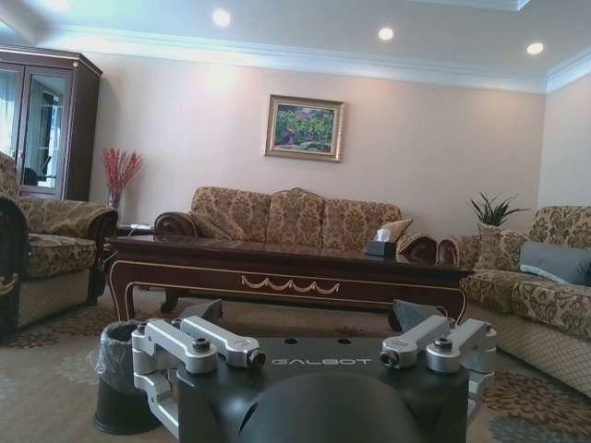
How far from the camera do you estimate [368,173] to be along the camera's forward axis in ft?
12.449

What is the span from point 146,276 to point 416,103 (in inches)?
130.18

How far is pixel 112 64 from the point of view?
12.266 feet

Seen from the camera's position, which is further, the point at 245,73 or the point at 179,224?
the point at 245,73

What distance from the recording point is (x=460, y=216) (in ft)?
12.454

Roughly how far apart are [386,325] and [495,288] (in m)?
0.764

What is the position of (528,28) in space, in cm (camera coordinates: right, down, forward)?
(204.3, -168.6, 308.1)

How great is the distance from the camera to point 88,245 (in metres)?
2.074

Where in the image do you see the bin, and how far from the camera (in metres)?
[120, 373], 1.009 metres

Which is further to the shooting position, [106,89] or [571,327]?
[106,89]

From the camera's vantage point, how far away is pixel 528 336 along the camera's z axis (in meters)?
1.815

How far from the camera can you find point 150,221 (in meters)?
3.720

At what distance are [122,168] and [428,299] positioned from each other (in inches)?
125.56

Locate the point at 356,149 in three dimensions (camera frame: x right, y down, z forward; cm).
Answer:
(69.0, -78.6, 379.6)

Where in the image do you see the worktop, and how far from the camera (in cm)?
(285,272), 166.2 cm

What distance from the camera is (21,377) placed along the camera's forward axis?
1.288 metres

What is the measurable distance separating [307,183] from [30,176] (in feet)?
8.738

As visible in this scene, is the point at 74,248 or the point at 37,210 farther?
the point at 37,210

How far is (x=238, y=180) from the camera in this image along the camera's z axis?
3.771 metres
